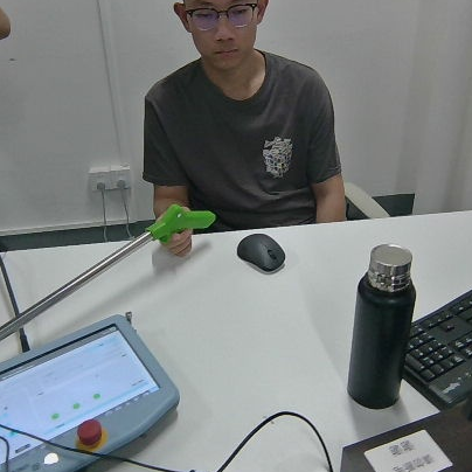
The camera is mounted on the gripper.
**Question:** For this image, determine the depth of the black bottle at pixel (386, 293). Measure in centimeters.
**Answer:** 64.1 centimeters.

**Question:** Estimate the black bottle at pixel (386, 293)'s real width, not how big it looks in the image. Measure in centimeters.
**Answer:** 6.6 centimeters.

